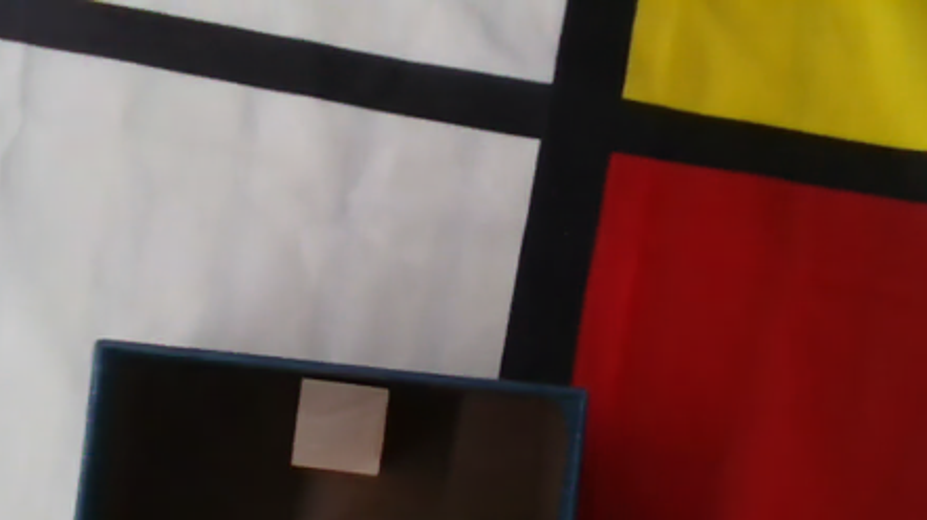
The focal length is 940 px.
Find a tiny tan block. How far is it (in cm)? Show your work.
Location: (342, 407)
Edges: (296, 421), (383, 432)
Apparent span = sqrt((383 - 296)^2 + (432 - 421)^2) = 88 px
Physical span ≈ 3.0 cm
Distance from the camera = focal length * physical span / apparent span = 940 * 3.0 / 88 = 32.0 cm
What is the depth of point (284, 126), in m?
0.353
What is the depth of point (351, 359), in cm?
35.0
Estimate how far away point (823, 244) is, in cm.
36.2
